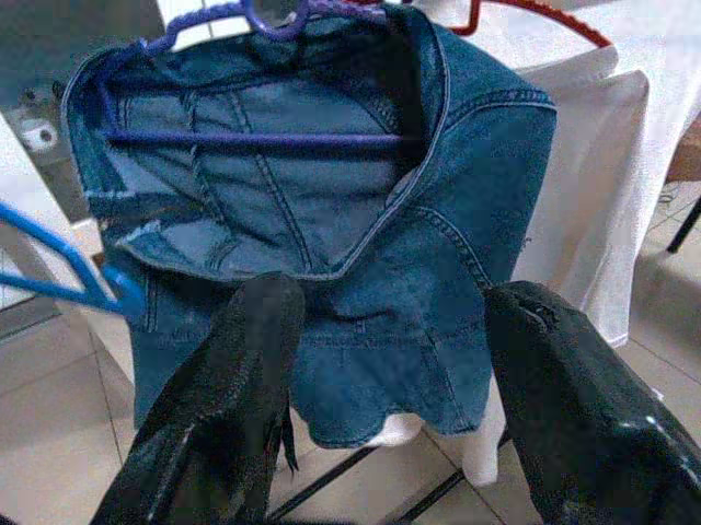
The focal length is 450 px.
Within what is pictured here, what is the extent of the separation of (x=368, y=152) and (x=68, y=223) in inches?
23.68

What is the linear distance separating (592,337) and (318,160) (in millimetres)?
254

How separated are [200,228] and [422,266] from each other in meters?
0.163

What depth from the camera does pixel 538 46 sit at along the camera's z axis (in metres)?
0.429

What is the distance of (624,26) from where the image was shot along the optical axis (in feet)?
1.318

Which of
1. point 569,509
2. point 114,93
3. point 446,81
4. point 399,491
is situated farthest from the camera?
point 399,491

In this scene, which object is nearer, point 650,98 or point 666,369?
point 650,98

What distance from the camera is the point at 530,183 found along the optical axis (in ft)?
0.924

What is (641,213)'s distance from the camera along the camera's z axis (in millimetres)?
385

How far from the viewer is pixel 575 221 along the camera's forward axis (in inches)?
16.29

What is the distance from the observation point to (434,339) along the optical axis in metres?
0.334

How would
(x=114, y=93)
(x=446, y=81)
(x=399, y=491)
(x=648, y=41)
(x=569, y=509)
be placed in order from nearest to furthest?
(x=569, y=509) < (x=446, y=81) < (x=114, y=93) < (x=648, y=41) < (x=399, y=491)

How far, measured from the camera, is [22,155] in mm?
608

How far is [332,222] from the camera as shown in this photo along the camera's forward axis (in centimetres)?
31.7

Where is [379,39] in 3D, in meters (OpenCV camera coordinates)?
(0.015, -0.134, 0.270)

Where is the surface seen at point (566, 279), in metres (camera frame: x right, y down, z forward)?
(0.211, 0.019, 0.443)

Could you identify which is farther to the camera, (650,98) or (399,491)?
(399,491)

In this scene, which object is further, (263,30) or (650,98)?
(650,98)

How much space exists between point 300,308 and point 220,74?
25.3cm

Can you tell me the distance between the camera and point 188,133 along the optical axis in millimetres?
311

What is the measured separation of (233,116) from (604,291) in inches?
14.64

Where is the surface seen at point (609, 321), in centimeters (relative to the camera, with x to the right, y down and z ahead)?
(26.0, 6.2, 45.4)

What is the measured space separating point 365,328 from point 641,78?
0.924 ft
